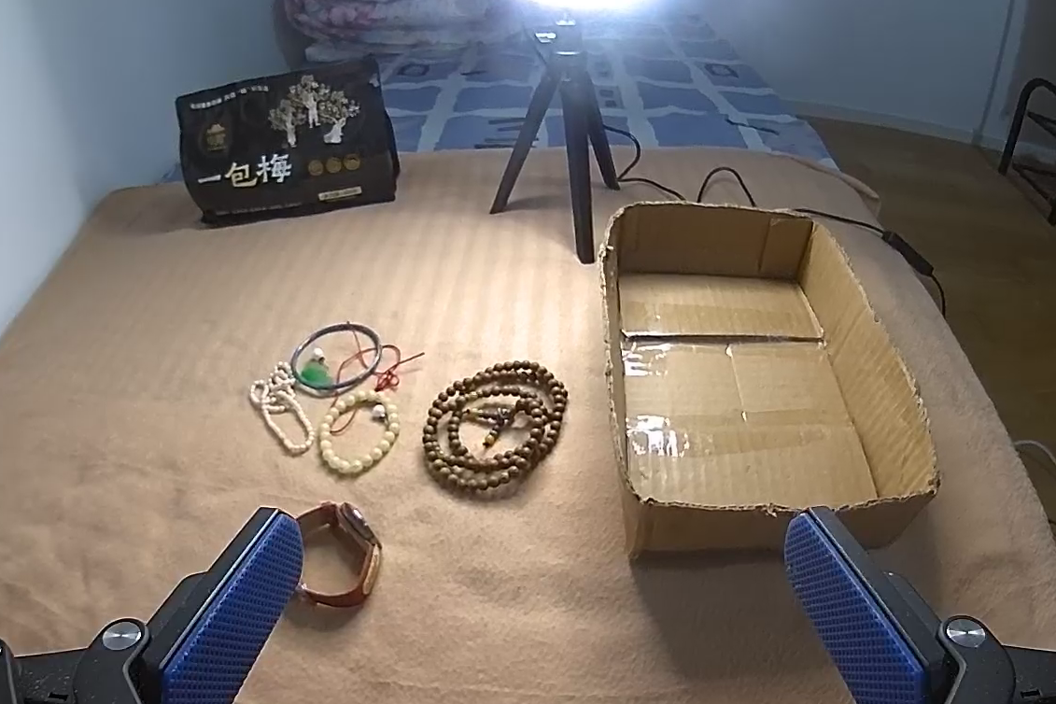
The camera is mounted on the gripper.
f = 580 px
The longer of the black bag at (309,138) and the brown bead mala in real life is the black bag.
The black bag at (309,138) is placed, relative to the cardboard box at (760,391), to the left in this shot.
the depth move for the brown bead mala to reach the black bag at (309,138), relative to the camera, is farther
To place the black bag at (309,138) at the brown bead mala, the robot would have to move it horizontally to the right in the image.
